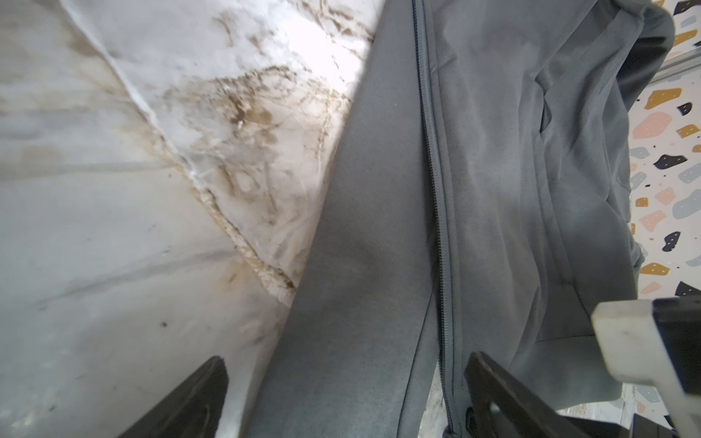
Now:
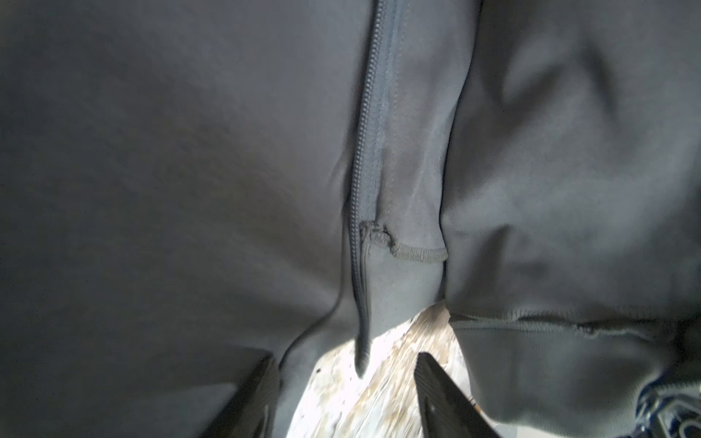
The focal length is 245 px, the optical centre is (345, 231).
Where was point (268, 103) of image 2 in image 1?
[408, 219]
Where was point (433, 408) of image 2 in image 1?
on the gripper
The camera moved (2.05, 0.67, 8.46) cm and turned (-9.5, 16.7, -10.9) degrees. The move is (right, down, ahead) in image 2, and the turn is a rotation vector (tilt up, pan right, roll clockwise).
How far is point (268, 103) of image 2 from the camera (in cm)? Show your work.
Match in image 1: (408, 219)
Lens distortion: small, but non-square pixels can throw off triangulation
Depth ≈ 7.5 cm
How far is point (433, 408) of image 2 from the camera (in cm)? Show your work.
Match in image 1: it moves with the camera, so can't triangulate
Depth ≈ 7.7 cm
